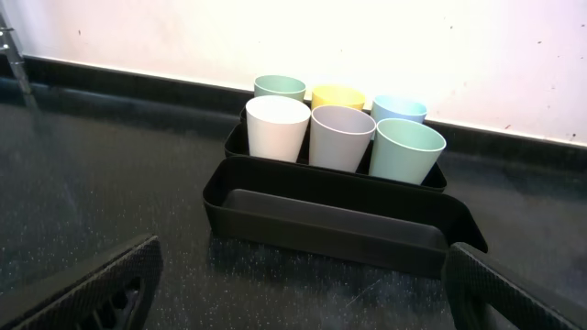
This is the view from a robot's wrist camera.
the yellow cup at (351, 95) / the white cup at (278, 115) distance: 12.0 cm.
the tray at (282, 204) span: 26.7 cm.
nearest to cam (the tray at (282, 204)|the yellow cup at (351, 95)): The tray.
